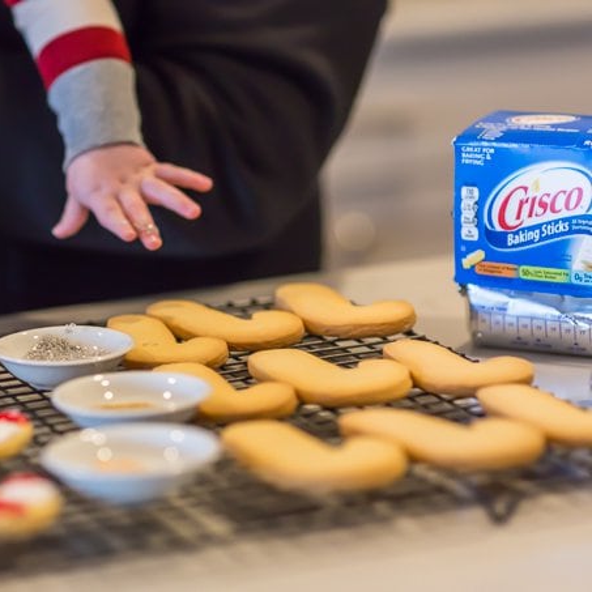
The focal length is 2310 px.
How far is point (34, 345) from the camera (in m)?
1.289
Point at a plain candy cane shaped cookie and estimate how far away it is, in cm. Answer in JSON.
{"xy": [451, 439], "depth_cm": 111.7}
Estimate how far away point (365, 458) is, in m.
1.093
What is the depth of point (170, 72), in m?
1.574
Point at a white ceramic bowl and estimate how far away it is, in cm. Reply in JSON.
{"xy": [131, 459], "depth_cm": 111.5}
